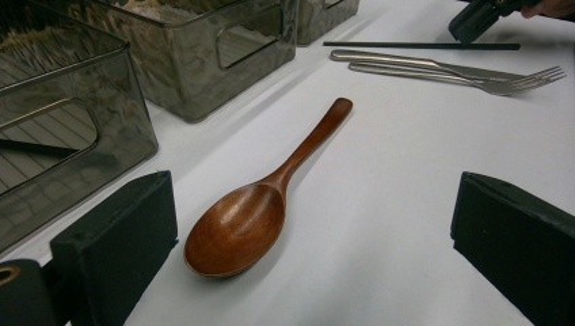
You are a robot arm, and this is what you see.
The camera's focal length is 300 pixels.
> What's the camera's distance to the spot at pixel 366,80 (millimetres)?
290mm.
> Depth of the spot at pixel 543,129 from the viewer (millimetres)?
247mm.
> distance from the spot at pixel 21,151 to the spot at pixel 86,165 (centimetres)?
7.9cm.
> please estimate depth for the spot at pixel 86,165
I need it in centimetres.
16.9cm.
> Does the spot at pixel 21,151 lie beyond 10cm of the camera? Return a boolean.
True
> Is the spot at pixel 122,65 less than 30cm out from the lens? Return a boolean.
True
